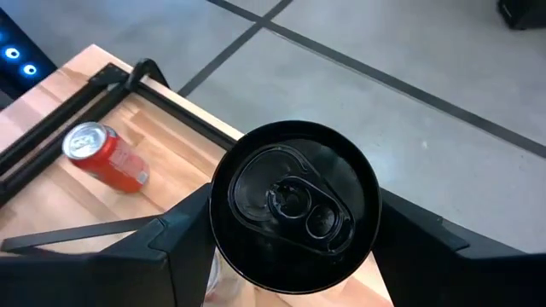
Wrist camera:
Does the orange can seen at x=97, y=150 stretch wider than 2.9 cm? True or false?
True.

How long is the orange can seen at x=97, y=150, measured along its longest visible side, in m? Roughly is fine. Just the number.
0.13

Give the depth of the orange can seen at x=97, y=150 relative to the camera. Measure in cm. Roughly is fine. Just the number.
35

